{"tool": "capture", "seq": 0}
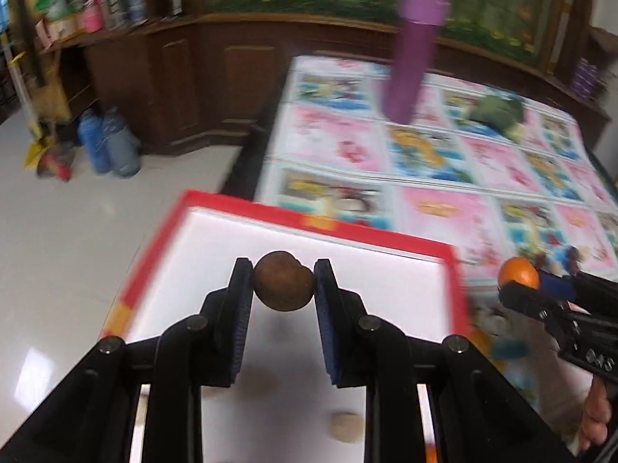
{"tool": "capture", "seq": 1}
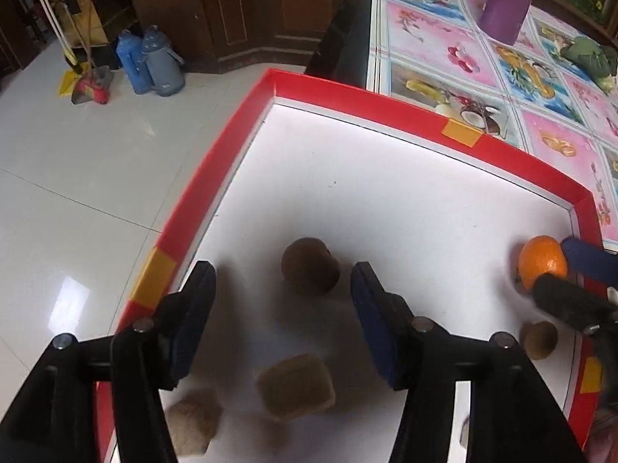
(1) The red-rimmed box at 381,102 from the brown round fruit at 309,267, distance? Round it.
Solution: 4 inches
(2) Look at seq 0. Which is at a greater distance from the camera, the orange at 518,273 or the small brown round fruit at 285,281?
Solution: the orange
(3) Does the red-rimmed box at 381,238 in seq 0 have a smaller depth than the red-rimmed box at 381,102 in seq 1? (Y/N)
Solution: N
